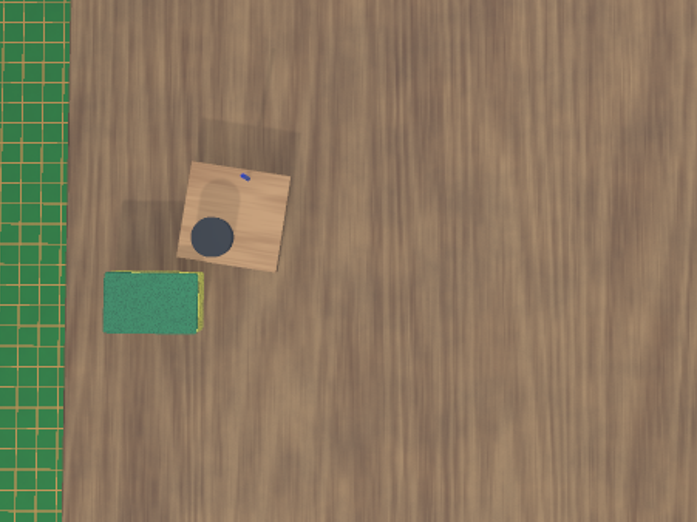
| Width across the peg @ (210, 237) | 4 cm |
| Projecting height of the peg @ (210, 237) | 2 cm |
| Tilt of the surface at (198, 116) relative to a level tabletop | 0 degrees |
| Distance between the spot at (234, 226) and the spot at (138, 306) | 12 cm |
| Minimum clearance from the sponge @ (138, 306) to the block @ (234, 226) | 1 cm |
